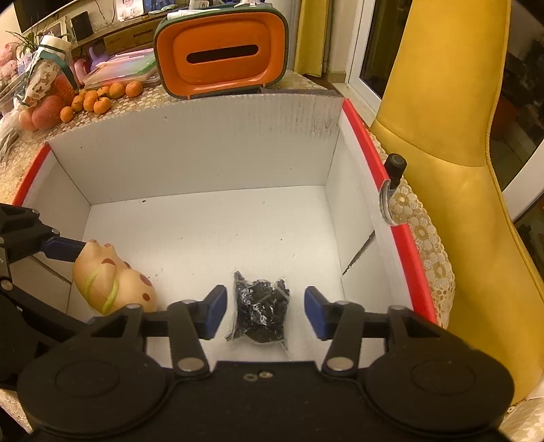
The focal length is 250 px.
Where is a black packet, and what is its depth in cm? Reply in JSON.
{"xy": [260, 308], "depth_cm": 17.6}
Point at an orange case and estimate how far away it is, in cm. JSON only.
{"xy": [221, 58], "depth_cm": 29.5}
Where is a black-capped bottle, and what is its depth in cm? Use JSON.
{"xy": [394, 170], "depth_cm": 20.7}
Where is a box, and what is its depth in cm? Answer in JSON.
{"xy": [360, 136], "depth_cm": 15.3}
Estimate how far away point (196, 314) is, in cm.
9.3
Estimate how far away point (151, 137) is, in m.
0.19
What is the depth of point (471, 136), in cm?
23.1
